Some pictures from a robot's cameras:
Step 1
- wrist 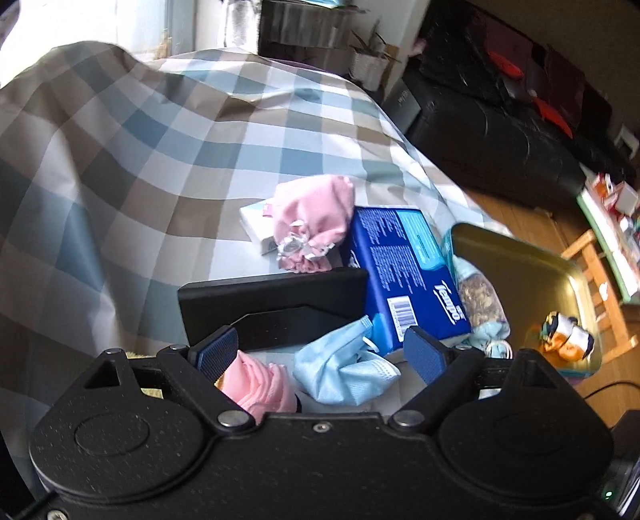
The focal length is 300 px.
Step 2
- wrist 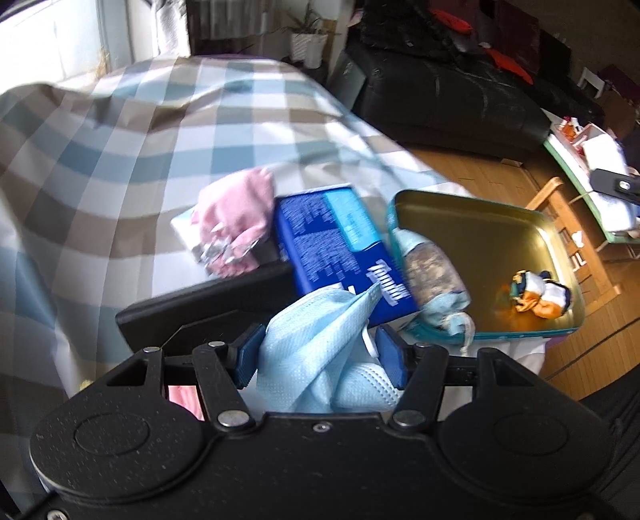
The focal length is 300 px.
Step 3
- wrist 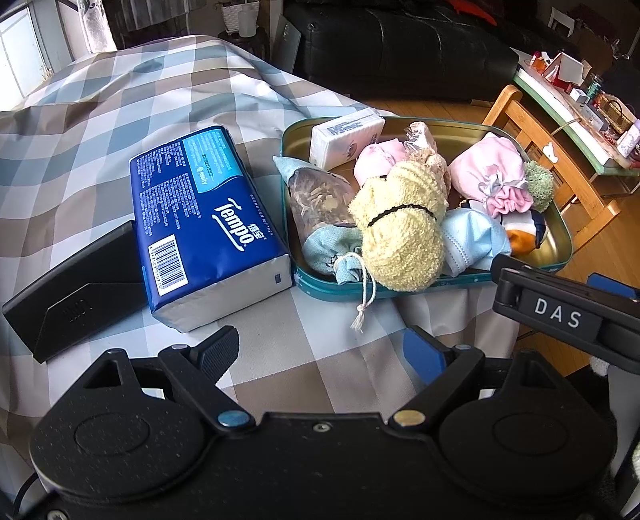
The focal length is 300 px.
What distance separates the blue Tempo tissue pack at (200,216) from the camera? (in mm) 190 millimeters
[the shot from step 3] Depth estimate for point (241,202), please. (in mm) 198 millimeters
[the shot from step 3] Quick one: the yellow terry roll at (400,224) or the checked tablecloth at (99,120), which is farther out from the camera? The checked tablecloth
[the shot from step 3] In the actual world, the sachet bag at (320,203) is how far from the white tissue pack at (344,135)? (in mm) 83 millimeters
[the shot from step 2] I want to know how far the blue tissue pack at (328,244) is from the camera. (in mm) 268 millimeters
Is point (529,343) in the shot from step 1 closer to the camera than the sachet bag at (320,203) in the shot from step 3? No
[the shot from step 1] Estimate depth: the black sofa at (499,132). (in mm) 916 millimeters
